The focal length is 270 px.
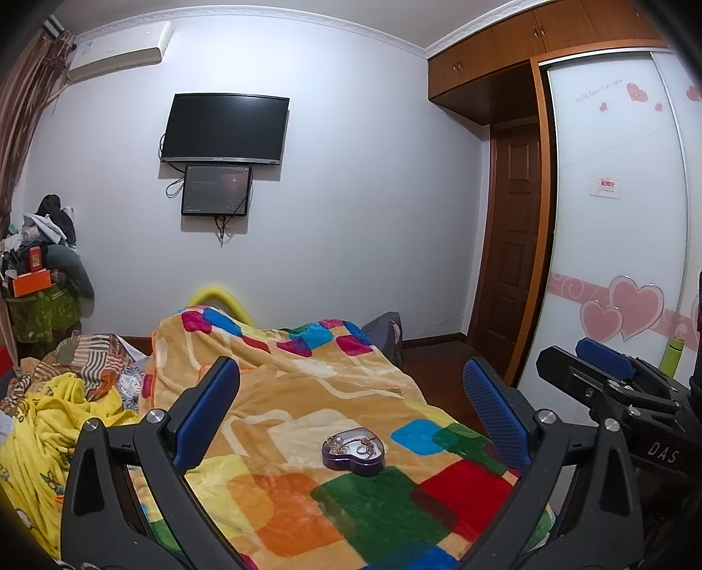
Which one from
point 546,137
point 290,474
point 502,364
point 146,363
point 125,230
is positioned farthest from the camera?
point 502,364

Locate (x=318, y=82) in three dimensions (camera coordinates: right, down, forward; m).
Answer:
(-0.224, -1.342, 1.430)

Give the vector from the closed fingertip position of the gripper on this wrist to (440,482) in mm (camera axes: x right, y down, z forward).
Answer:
(139, 278, 192)

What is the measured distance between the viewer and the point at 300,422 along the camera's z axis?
1.546 ft

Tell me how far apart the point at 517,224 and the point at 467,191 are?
0.537 m

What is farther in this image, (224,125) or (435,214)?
(435,214)

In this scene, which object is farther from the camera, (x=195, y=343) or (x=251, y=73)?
(x=251, y=73)

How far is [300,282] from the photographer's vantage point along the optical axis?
67.91 inches

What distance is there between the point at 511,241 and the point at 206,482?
90.17 inches

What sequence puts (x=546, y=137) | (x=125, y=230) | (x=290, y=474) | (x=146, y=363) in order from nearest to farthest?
(x=290, y=474) < (x=146, y=363) < (x=546, y=137) < (x=125, y=230)

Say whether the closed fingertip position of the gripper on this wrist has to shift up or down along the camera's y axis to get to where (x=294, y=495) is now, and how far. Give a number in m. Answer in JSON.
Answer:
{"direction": "down", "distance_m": 0.258}

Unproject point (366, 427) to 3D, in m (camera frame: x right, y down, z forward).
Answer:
(0.028, 0.283, 0.475)

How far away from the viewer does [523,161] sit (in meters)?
1.683

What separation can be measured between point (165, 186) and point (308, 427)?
1543 mm

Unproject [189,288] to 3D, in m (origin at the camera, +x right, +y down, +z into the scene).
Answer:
(-0.994, 0.035, 1.445)

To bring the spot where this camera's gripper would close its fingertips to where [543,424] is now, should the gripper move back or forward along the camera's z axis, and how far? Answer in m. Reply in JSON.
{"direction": "back", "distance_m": 0.050}

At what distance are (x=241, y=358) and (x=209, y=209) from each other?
0.999m

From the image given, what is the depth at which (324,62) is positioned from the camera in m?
1.398

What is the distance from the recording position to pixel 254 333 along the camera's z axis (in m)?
0.953

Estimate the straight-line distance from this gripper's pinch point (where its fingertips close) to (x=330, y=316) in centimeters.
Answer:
175.2

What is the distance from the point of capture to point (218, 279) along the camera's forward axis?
4.954 feet

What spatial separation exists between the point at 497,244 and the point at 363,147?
1.347 metres

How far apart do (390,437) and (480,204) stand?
228.5 centimetres

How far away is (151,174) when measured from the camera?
1.186 metres

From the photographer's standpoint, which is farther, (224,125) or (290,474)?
(224,125)

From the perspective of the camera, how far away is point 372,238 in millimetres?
1850

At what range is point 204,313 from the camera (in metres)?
0.815
